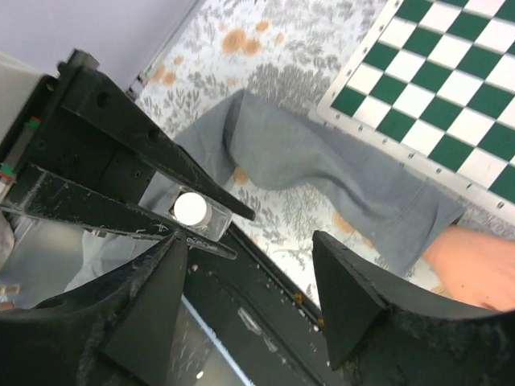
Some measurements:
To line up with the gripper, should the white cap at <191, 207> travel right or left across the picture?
Right
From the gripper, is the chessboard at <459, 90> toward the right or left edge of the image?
Right
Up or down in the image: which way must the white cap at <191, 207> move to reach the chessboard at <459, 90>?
Up
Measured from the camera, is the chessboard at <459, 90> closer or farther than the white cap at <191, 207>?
Farther
